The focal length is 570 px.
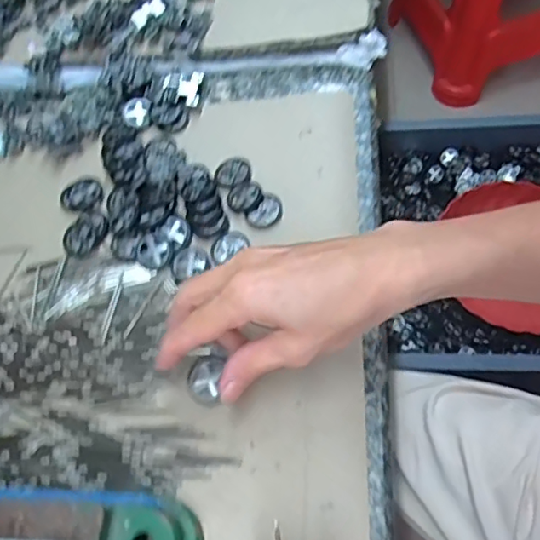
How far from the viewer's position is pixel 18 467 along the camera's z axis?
13.36 inches

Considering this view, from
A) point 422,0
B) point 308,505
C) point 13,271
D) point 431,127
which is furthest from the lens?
point 422,0

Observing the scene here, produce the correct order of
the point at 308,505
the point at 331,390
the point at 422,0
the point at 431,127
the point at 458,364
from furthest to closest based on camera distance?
1. the point at 422,0
2. the point at 431,127
3. the point at 458,364
4. the point at 331,390
5. the point at 308,505

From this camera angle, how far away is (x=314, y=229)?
39.5cm

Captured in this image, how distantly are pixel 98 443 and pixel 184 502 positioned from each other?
6.5 cm

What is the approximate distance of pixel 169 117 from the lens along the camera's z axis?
0.463 m

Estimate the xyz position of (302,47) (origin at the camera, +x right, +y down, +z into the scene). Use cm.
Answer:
(2.7, -18.4, 46.9)

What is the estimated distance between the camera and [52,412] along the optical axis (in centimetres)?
35.7

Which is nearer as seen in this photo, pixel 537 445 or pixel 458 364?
pixel 537 445

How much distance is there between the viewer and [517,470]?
472 mm

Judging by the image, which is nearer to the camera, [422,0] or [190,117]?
[190,117]

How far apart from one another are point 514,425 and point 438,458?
72 mm

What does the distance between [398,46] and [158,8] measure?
1.047 metres

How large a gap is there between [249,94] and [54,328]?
24.3cm

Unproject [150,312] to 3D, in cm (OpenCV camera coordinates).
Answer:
(-8.0, 2.8, 38.0)

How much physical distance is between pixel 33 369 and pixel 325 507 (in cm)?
20.4

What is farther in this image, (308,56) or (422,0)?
(422,0)

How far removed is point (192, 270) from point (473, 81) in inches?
43.22

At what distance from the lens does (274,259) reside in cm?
29.3

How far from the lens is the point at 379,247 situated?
0.286 metres

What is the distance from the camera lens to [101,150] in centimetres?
45.4

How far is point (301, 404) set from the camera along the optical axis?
338 mm

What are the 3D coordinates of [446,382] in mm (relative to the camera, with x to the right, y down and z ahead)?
(169, 108, 541)
